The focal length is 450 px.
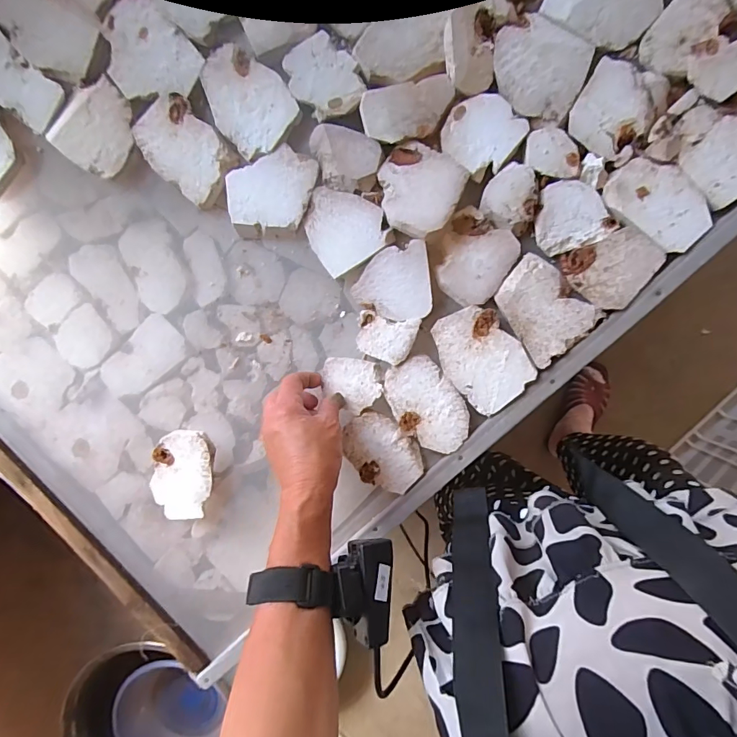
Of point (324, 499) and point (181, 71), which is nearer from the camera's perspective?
point (324, 499)

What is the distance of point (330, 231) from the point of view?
42.6 cm

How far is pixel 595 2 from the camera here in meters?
0.39

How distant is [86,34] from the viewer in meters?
0.43

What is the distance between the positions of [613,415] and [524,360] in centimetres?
71.3

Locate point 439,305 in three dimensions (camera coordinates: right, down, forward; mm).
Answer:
(69, -62, 437)

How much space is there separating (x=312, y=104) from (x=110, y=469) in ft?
1.49

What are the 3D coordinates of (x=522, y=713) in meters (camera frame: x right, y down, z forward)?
(0.083, 0.187, 0.243)

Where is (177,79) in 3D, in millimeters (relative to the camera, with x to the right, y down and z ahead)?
(-181, -274, 424)

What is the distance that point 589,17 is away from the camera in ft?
1.29

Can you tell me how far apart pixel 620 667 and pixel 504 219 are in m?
0.34

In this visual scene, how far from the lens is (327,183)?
1.382 feet

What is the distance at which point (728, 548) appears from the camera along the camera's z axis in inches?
11.45

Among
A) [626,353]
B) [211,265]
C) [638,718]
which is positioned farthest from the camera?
[626,353]

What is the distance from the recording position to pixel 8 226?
0.51m

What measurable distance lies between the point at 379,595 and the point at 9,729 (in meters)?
1.54

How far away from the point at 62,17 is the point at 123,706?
54.80 inches

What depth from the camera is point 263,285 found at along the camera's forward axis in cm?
49.6

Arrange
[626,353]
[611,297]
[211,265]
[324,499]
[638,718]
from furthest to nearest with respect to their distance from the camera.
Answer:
[626,353] > [211,265] > [611,297] > [324,499] > [638,718]

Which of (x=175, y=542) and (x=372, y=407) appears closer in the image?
(x=372, y=407)

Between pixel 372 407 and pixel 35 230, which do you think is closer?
pixel 372 407

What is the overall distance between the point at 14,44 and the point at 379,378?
479 millimetres

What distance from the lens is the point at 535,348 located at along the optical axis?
0.41 metres
